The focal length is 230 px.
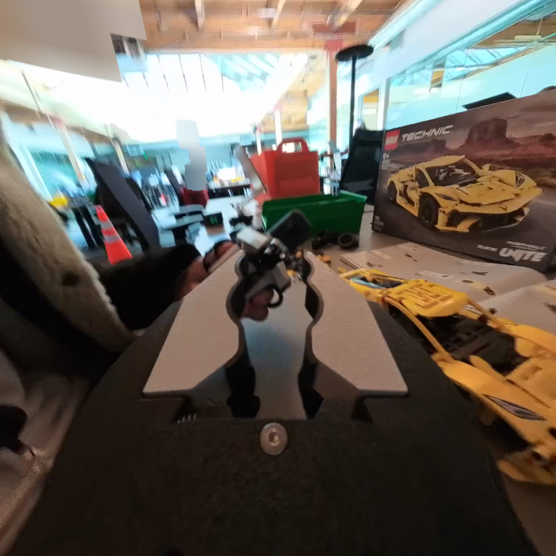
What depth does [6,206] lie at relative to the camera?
195 mm

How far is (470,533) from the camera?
3.8 cm

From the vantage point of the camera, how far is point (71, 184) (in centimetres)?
426.1

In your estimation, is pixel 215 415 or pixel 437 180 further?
pixel 437 180

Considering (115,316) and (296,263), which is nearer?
(115,316)

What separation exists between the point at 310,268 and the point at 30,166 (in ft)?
22.882

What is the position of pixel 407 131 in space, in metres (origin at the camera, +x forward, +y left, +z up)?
(0.545, -0.302, 0.343)

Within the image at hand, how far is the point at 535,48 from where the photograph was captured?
118.99 inches

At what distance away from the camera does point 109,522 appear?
0.129ft

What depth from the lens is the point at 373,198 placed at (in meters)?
2.106

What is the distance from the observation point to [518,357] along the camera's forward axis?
19.6 centimetres

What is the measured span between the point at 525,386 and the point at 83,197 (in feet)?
14.898

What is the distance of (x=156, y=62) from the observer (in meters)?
4.275

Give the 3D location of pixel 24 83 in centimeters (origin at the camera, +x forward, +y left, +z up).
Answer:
(433.8, 471.5, 361.6)

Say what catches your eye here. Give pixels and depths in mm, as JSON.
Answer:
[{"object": "partly built yellow car", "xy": [451, 328], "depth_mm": 231}, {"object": "green bin", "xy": [315, 210], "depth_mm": 641}]

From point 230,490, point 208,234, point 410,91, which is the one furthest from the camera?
point 410,91

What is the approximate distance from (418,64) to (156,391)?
6379 mm

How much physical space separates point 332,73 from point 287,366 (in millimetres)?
6103
